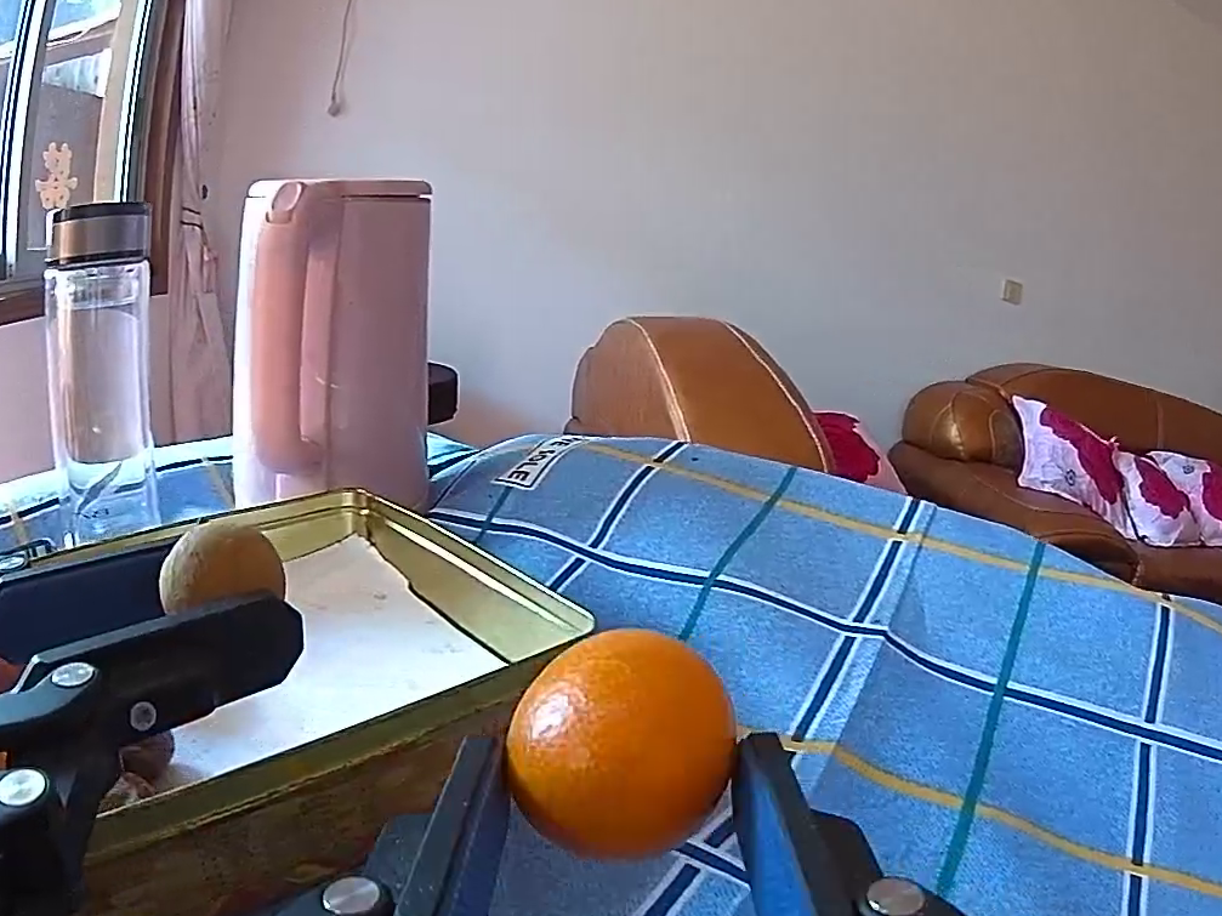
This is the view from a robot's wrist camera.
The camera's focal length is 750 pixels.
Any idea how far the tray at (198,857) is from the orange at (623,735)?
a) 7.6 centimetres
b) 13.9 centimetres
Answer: b
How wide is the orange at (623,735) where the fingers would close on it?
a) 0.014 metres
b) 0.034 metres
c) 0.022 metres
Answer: b
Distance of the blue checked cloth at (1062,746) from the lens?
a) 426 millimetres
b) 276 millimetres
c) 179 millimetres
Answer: b
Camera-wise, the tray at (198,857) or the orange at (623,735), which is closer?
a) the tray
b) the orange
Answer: b
